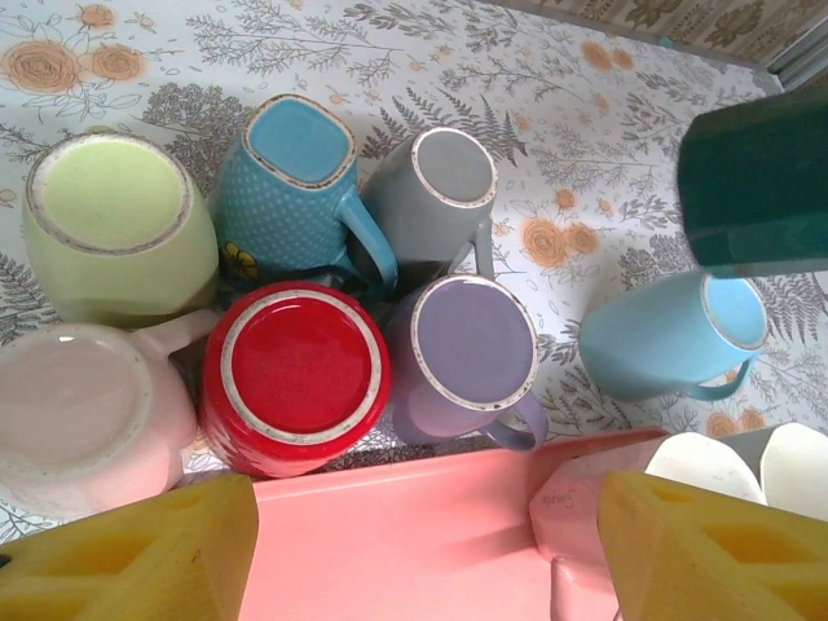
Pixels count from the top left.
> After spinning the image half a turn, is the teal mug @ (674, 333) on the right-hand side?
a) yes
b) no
b
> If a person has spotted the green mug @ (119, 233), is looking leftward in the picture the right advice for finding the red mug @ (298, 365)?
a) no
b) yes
a
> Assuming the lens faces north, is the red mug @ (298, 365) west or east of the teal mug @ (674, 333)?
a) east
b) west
b
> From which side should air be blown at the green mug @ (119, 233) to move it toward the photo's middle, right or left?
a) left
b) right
a
